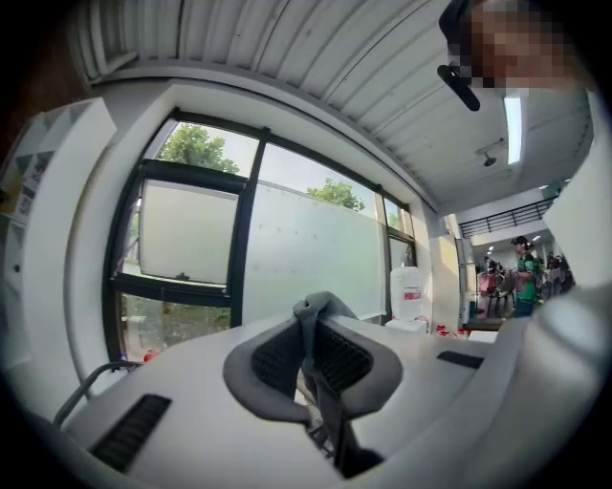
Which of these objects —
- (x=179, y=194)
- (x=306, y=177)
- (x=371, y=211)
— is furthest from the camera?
(x=371, y=211)

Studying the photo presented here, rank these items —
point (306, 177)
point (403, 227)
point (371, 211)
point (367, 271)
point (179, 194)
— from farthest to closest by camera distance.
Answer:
point (403, 227), point (371, 211), point (367, 271), point (306, 177), point (179, 194)

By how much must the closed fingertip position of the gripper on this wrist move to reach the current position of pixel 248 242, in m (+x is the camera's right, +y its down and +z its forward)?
(-0.393, -0.070, 0.804)

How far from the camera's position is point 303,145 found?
53.70 inches

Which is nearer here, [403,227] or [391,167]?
[391,167]

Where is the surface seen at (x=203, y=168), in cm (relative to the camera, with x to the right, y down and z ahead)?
(-75.9, -56.1, 85.5)

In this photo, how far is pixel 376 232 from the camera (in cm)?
177.8

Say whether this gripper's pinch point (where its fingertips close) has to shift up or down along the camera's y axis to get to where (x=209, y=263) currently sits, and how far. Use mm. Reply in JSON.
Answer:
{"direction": "down", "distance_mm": 89}

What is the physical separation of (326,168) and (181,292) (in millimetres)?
1756

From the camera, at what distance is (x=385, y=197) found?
206.1 cm

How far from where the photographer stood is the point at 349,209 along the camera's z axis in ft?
5.22

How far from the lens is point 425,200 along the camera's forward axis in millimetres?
2238

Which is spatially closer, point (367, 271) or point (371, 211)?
point (367, 271)

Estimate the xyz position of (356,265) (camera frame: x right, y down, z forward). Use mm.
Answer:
(536, 222, 1500)

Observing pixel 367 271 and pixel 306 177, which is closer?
pixel 306 177

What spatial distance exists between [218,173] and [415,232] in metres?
2.85

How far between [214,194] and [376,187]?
6.644 feet

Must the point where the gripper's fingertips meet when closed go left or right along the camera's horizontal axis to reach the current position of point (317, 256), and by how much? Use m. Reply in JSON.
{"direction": "right", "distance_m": 0.095}

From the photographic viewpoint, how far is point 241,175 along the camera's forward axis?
3.460ft

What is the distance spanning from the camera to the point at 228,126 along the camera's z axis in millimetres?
1004

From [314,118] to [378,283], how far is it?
193.6 centimetres

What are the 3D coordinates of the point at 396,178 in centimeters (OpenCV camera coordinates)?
(126.4, -93.8, 173.3)

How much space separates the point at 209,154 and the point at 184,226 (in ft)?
2.07

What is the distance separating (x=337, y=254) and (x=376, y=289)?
29.17 inches

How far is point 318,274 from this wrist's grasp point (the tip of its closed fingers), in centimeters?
116.8

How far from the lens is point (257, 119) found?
40.81 inches

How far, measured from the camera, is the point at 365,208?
5.785 feet
